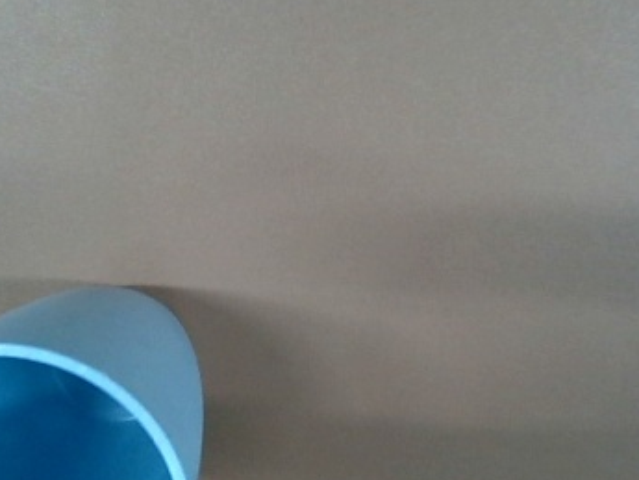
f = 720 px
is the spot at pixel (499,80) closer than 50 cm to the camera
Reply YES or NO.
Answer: YES.
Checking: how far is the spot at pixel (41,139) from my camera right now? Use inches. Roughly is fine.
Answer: Roughly 9 in.
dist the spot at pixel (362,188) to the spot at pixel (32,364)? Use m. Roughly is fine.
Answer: Roughly 0.13 m.
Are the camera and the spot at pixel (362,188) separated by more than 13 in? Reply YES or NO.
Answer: NO.
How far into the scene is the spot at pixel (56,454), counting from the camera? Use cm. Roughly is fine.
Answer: Roughly 23 cm.
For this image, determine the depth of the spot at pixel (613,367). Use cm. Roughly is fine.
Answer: Roughly 25 cm.
